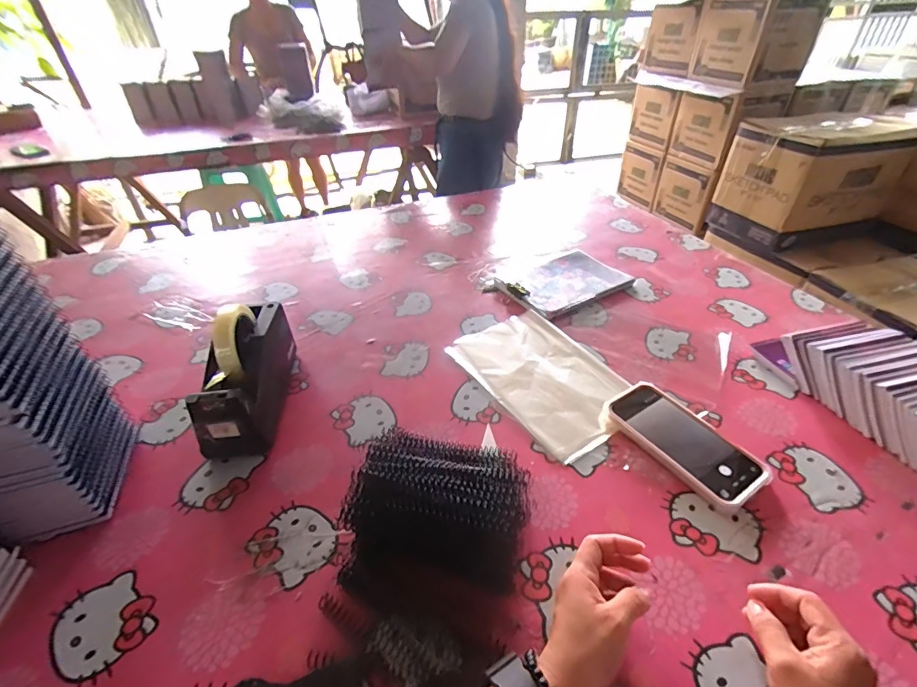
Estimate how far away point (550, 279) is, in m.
0.791
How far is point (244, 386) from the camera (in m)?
0.514
